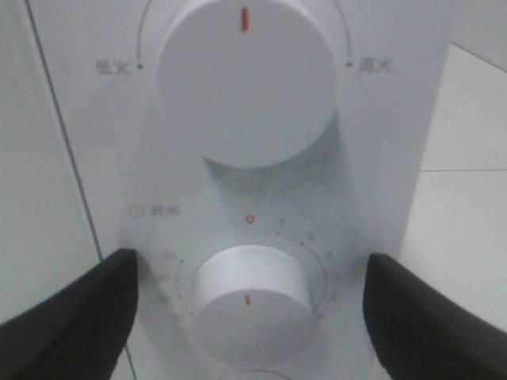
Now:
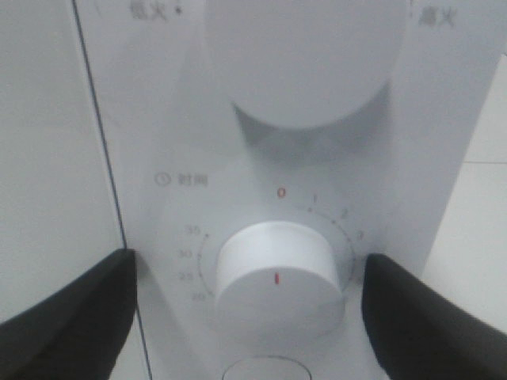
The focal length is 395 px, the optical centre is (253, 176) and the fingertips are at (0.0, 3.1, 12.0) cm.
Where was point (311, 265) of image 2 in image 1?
[281, 286]
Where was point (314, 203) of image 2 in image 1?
[281, 227]
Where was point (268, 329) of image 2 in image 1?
[245, 347]
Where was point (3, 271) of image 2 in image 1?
out of view
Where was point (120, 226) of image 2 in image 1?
[98, 253]
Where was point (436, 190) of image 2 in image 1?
[396, 210]
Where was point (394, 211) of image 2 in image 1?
[359, 231]
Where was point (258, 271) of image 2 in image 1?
[230, 294]
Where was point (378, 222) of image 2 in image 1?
[344, 241]
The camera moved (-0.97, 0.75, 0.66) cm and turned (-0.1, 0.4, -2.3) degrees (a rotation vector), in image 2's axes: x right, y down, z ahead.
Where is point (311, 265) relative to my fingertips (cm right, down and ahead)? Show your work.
Same point in image 1: (281, 286)
Lens distortion: small
Without the rotation = (281, 286) rotated by (0.1, -0.4, 2.3) degrees = (274, 286)
Disparity in x = 274 - 311 = -37 px
Pixels from centre = 274 - 253 = 21 px
Depth = (focal length * move right - pixels from centre * move ahead) / disparity = (395 * (-0.97) - 21 * 0.66) / (-37) = (-383.15 - 13.86) / (-37) = -397.01 / (-37) = 10.7 cm
Right of the camera = (x - centre x) * depth / focal length = (311 - 253) * 10.7 / 395 = 1.6 cm
Down from the camera = (y - centre y) * depth / focal length = (265 - 176) * 10.7 / 395 = 2.4 cm
From the fingertips = (right, down, depth) - fingertips = (1.6, 2.4, 10.7) - (0.0, 3.1, 12.0) = (1.6, -0.7, -1.3) cm
Is that point where the fingertips would close? maybe
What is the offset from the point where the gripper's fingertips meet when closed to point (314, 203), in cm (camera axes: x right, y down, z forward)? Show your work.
Same point in image 1: (281, 227)
Lens distortion: small
Without the rotation = (281, 227) rotated by (0.1, -0.4, 2.3) degrees = (276, 227)
Disparity in x = 276 - 314 = -38 px
Pixels from centre = 276 - 253 = 23 px
Depth = (focal length * move right - pixels from centre * move ahead) / disparity = (395 * (-0.97) - 23 * 0.66) / (-38) = (-383.15 - 15.18) / (-38) = -398.33 / (-38) = 10.5 cm
Right of the camera = (x - centre x) * depth / focal length = (314 - 253) * 10.5 / 395 = 1.6 cm
Down from the camera = (y - centre y) * depth / focal length = (203 - 176) * 10.5 / 395 = 0.7 cm
From the fingertips = (right, down, depth) - fingertips = (1.6, 0.7, 10.5) - (0.0, 3.1, 12.0) = (1.6, -2.4, -1.5) cm
Is that point where the fingertips would close? no
